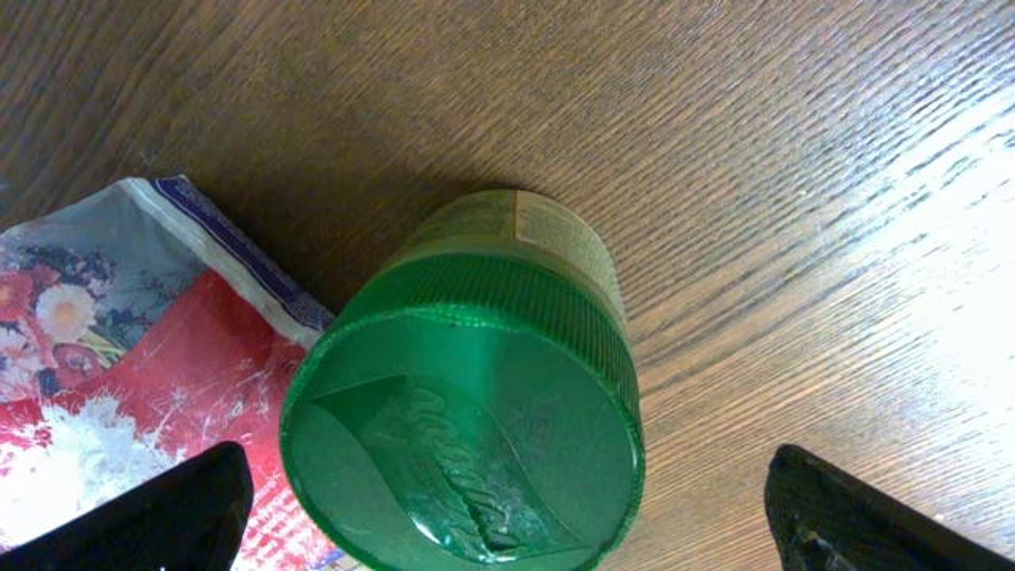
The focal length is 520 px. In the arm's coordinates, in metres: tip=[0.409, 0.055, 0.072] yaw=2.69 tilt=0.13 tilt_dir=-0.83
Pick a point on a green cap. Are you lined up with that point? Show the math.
Green cap: pixel (441, 373)
Spot straight below the gripper: (501, 472)
Gap right in the picture ~ -0.008 m
Gap up in the picture ~ 0.024 m
Picture right, in the arm's axes = (cos(yaw), sin(yaw)) = (cos(2.69), sin(2.69)) = (-0.900, 0.436)
Picture up, in the arm's axes = (-sin(yaw), cos(yaw)) = (-0.436, -0.900)
Move = gap right * picture right + gap up * picture up = -0.008 * (-0.900, 0.436) + 0.024 * (-0.436, -0.900) = (-0.003, -0.025) m
Goal = tip + move = (0.409, 0.055) + (-0.003, -0.025) = (0.406, 0.030) m
Distance to move = sqrt((-0.003)**2 + (-0.025)**2) = 0.025 m
Lined up (within 0.02 m)? 0.025 >= 0.02, so no
